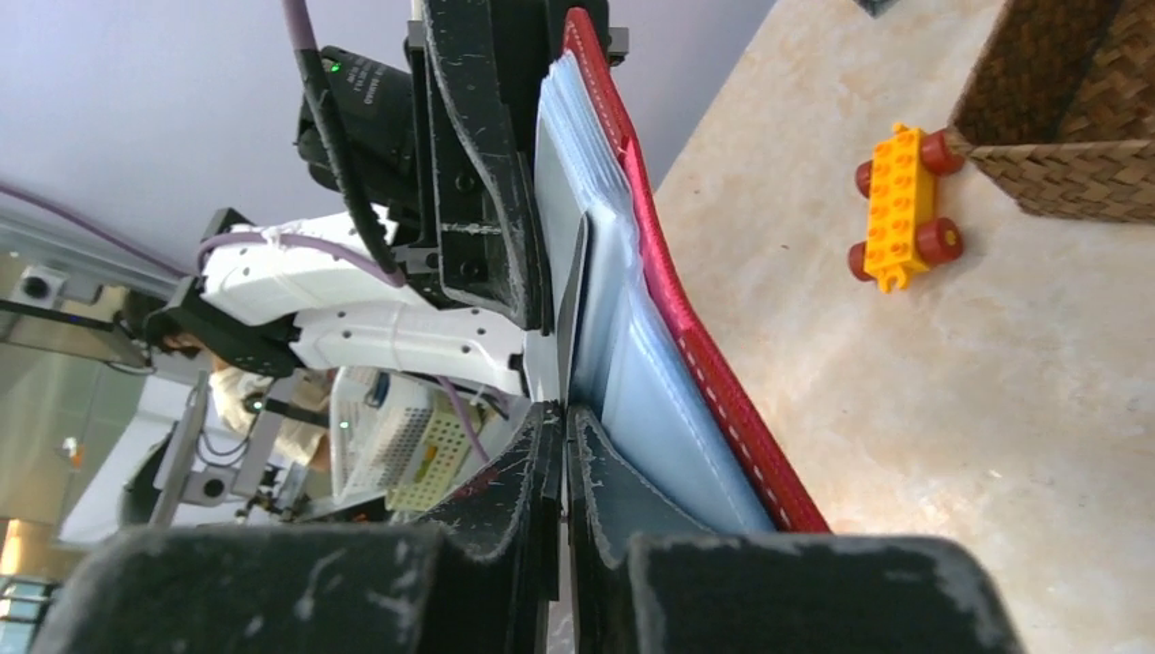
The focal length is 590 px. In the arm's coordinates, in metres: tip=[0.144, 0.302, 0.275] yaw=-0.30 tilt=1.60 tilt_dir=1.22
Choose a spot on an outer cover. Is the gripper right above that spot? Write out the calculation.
Outer cover: at (771, 476)
Where the gripper would land: (1070, 607)
Gap right in the picture ≈ 0.051 m (measured in the arm's xy plane; from this camera angle, the point appears left of the landing spot)
Gap up in the picture ≈ -0.040 m (measured in the arm's xy plane; from this camera angle, the point appears above the landing spot)
Picture right, in the arm's axes = (cos(yaw), sin(yaw)) = (cos(-0.30), sin(-0.30)) = (0.955, -0.296)
Picture up, in the arm's axes = (-sin(yaw), cos(yaw)) = (0.296, 0.955)
Move = gap right × picture right + gap up × picture up = 0.051 × (0.955, -0.296) + (-0.040) × (0.296, 0.955) = (0.037, -0.053) m
Goal = tip + move = (0.144, 0.302) + (0.037, -0.053) = (0.181, 0.249) m
Length of the move = √(0.037² + (-0.053)²) = 0.065 m
Lined up (within 0.02 m)? 0.065 ≥ 0.02, so no
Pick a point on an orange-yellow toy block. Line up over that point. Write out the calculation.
Orange-yellow toy block: at (911, 244)
Where the gripper would land: (1070, 607)
Gap right in the picture ≈ 0.034 m (measured in the arm's xy plane; from this camera angle, the point appears left of the landing spot)
Gap up in the picture ≈ 0.193 m
Picture right, in the arm's axes = (cos(yaw), sin(yaw)) = (cos(-0.30), sin(-0.30)) = (0.955, -0.296)
Picture up, in the arm's axes = (-sin(yaw), cos(yaw)) = (0.296, 0.955)
Move = gap right × picture right + gap up × picture up = 0.034 × (0.955, -0.296) + 0.193 × (0.296, 0.955) = (0.090, 0.174) m
Goal = tip + move = (0.144, 0.302) + (0.090, 0.174) = (0.234, 0.476) m
Length of the move = √(0.090² + 0.174²) = 0.196 m
Lined up before the move (within 0.02 m)? 0.196 ≥ 0.02, so no
